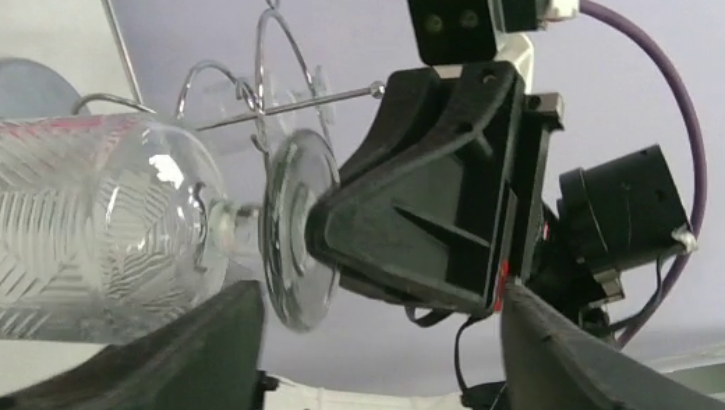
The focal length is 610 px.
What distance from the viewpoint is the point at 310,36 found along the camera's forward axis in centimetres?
74.7

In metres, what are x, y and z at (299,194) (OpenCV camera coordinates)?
(-0.017, -0.003, 0.172)

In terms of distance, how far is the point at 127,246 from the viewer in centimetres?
15.4

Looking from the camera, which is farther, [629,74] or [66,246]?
[629,74]

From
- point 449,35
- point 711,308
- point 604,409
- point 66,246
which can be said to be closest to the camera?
point 604,409

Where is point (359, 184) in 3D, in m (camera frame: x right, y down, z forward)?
(-0.001, -0.006, 0.186)

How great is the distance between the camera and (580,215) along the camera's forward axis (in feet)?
0.957

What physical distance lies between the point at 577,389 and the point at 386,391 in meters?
0.846

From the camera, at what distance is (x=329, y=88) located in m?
0.764

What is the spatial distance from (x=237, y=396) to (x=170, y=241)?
5.1 centimetres

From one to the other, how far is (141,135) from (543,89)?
66.4cm

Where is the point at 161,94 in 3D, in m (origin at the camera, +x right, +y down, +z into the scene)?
(-0.253, -0.140, 0.785)

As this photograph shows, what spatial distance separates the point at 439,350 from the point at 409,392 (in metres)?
0.084

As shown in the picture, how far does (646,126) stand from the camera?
2.465 feet

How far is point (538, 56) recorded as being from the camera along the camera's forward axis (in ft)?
2.426

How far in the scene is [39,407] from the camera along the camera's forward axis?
73 mm

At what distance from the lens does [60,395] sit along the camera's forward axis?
0.079 m

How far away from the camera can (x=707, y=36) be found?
70.5 cm

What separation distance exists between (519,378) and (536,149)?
0.148 meters

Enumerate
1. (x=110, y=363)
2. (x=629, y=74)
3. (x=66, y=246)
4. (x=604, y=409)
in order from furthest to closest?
(x=629, y=74) > (x=66, y=246) > (x=110, y=363) > (x=604, y=409)

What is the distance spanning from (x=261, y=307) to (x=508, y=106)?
139 millimetres

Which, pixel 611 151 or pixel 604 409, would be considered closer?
pixel 604 409
